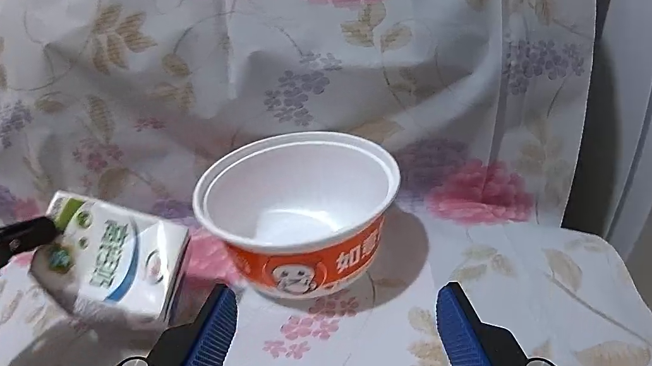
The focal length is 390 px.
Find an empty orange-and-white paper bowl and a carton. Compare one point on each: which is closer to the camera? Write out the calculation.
Empty orange-and-white paper bowl: at (299, 206), depth ≈ 33.7 cm
Carton: at (121, 262), depth ≈ 22.6 cm
Compare the depths: 22.6 < 33.7
Closer to the camera: carton
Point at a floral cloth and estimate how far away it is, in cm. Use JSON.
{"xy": [330, 16], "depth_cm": 27.5}
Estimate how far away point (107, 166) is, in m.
0.33
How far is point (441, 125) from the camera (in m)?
0.31
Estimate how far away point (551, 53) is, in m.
0.27
